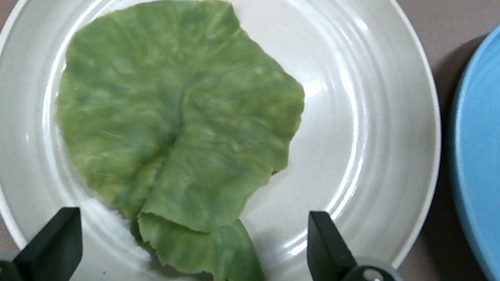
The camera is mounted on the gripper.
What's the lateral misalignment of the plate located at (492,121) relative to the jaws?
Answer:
15 cm right
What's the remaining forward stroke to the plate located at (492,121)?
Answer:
4 cm
